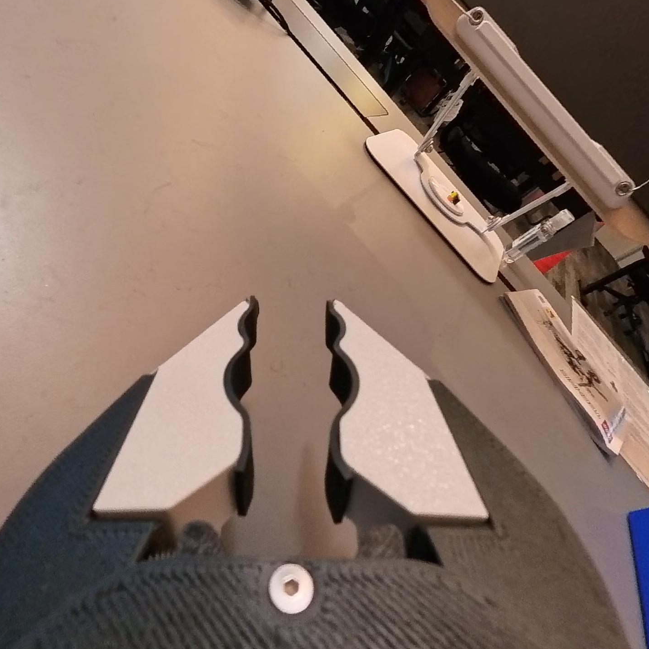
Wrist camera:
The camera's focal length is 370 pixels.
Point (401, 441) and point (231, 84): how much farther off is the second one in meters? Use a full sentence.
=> From the viewpoint, point (231, 84) is farther than point (401, 441) by approximately 0.238 m.
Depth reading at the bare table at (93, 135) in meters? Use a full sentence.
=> The scene depth at the bare table at (93, 135) is 0.193 m.
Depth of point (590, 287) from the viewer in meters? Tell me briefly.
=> From the lens, point (590, 287) is about 3.983 m away.
